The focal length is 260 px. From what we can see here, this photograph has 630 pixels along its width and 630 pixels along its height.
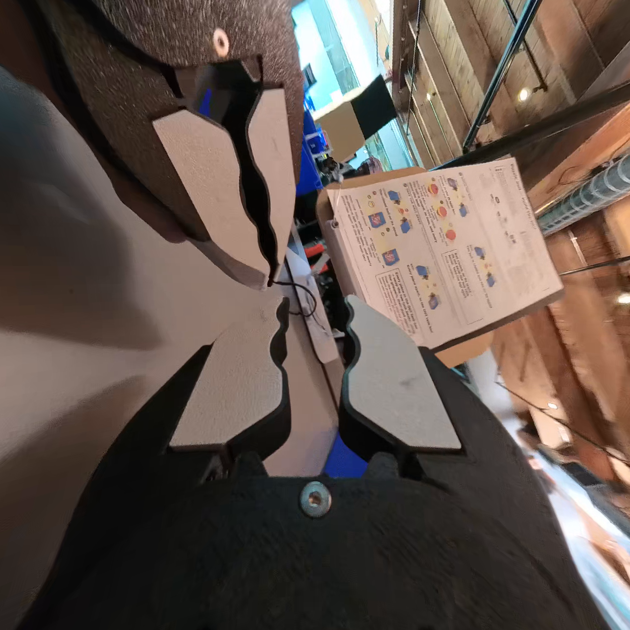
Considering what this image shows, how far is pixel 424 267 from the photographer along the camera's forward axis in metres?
0.43

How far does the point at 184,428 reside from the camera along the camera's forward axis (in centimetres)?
6.7

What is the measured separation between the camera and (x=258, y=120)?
107 mm

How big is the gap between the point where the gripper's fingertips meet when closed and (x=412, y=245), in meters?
0.35

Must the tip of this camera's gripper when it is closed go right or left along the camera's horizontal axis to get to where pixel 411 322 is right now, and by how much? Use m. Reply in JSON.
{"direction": "right", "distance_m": 0.151}

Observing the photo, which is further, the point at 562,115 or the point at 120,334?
the point at 562,115

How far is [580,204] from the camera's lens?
2.29 meters

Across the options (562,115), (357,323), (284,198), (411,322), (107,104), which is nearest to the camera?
(107,104)

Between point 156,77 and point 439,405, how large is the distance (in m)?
0.12

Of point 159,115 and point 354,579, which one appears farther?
point 159,115

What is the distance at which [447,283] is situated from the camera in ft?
1.44

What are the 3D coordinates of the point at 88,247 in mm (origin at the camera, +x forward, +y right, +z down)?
(138, -118, -35)

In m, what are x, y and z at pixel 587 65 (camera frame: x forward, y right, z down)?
(2.489, 2.569, -2.353)

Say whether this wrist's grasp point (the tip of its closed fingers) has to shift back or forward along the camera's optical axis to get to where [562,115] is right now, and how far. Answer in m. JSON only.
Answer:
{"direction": "forward", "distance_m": 0.554}

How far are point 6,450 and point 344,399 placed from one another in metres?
0.11

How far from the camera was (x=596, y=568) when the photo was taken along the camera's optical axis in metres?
4.61

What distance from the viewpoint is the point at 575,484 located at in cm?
399.6

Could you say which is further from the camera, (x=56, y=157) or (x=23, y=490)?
(x=56, y=157)

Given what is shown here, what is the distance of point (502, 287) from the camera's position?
0.47 m

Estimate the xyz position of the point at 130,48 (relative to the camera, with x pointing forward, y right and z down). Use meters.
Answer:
(0.069, -0.048, -0.070)

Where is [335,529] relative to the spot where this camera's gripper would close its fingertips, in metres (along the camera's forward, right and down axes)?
(-0.098, 0.003, 0.045)

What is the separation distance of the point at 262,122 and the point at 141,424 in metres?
0.12

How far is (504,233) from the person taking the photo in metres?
0.50

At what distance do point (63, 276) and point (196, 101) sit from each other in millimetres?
99

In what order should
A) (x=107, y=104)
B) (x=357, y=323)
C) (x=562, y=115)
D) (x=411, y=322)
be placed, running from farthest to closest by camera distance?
1. (x=562, y=115)
2. (x=411, y=322)
3. (x=357, y=323)
4. (x=107, y=104)

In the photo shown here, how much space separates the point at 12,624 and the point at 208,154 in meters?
0.16
